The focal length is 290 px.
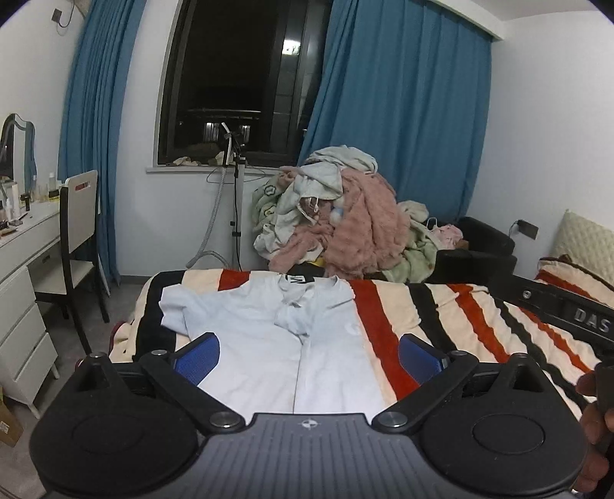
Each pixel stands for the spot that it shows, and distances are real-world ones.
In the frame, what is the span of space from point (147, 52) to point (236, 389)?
2115 mm

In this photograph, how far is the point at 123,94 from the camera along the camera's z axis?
4.398ft

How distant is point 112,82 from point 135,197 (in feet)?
2.866

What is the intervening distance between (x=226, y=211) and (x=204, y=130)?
25.20 inches

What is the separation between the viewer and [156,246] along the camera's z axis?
1870 mm

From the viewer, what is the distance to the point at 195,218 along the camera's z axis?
184.5cm

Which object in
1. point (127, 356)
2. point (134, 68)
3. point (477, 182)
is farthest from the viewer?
point (477, 182)

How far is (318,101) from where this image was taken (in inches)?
63.59

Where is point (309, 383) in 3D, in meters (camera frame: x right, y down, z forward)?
(-0.003, 0.237, 0.554)

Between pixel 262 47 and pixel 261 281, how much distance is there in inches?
68.56

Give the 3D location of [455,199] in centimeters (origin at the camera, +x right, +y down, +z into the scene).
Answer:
(120.7, -57.7, 211.0)

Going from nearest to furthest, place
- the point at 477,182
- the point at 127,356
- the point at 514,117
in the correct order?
the point at 127,356
the point at 514,117
the point at 477,182

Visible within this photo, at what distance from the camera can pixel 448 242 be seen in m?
1.727

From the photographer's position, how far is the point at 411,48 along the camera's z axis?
1.516 metres

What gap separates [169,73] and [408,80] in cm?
168.7

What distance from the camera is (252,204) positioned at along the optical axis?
177.3 centimetres

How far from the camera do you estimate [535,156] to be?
54.70 inches

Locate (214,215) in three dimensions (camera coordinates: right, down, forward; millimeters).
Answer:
(-580, -316, 1636)

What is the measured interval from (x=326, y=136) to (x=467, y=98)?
1.237 m

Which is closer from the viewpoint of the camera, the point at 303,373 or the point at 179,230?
the point at 303,373

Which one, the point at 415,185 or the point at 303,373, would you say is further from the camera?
the point at 415,185

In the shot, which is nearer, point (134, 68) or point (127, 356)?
point (127, 356)

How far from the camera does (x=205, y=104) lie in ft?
5.438
